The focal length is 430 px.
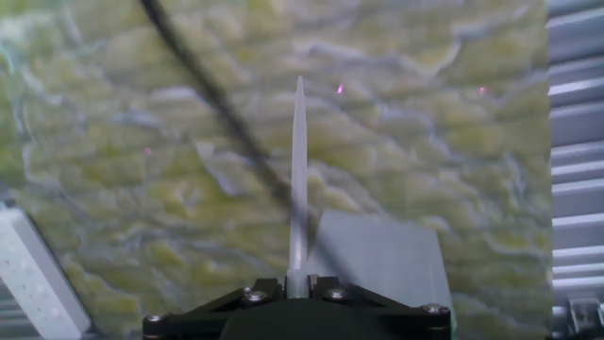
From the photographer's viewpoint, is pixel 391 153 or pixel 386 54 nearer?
pixel 386 54

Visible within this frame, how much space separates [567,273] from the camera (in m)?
0.44

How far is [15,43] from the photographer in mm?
425

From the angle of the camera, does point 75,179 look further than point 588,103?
Yes

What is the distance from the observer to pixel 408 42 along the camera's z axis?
1.174ft

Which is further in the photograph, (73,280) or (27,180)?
(73,280)

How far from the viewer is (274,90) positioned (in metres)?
0.40

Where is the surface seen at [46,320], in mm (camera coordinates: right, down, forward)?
(-354, 211, 586)

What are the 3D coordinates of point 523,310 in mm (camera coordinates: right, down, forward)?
(240, 158, 470)

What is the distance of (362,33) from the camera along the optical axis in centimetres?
36.1

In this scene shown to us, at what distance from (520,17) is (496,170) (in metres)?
0.14

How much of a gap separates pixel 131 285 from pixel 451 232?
1.337 feet

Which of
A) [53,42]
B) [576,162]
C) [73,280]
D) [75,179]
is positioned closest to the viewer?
[576,162]

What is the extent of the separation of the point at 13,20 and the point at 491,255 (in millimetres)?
530

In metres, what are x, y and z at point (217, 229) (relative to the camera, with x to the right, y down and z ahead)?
(-0.101, 0.074, 0.493)

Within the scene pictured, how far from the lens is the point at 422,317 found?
119mm

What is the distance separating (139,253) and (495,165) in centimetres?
42.1

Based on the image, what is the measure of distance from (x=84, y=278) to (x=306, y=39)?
44.1cm

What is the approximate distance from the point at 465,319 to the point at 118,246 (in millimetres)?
426

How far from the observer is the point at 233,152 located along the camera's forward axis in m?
0.44

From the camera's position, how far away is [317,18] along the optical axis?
362 mm

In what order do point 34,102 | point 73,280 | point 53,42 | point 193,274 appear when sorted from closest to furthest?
point 53,42, point 34,102, point 193,274, point 73,280

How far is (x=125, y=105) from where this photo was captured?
0.44m
